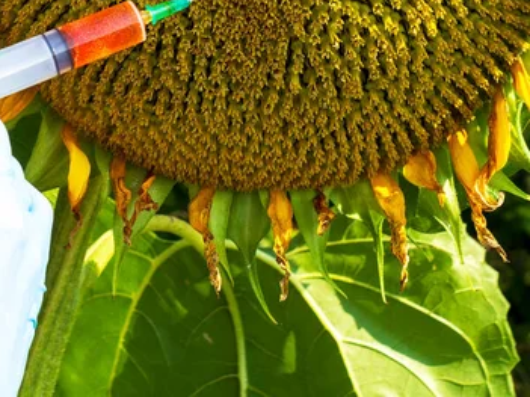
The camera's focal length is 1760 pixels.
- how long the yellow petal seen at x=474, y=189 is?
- About 56 millimetres.
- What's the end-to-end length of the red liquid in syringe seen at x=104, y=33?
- About 30 millimetres.
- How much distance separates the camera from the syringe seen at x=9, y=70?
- About 669 millimetres.
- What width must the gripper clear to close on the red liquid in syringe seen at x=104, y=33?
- About 16 millimetres.
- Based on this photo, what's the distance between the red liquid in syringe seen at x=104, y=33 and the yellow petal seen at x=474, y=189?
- About 171 millimetres.
